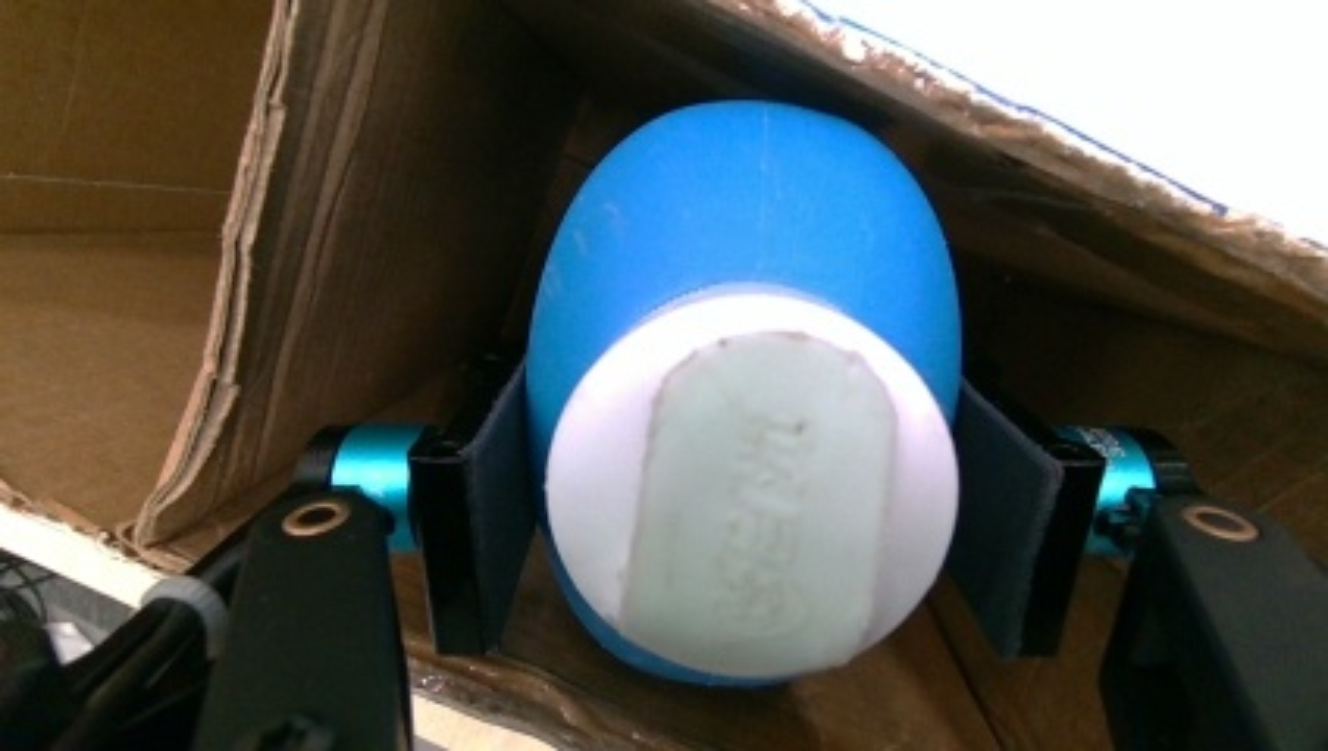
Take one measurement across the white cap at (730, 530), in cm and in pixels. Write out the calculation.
True span ≈ 3.9 cm
Edge pixels: (666, 659), (839, 315)
Span in the image = √((839 − 666)² + (659 − 315)²) = 385 px
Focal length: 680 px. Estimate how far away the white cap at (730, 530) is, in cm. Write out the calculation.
Depth = focal length × true span ÷ span in the image = 680 × 3.9 ÷ 385 = 6.9 cm
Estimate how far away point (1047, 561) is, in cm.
7.7
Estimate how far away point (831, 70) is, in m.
0.075
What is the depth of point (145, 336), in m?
0.146
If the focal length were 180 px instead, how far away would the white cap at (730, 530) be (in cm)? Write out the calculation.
Depth = focal length × true span ÷ span in the image = 180 × 3.9 ÷ 385 = 1.8 cm
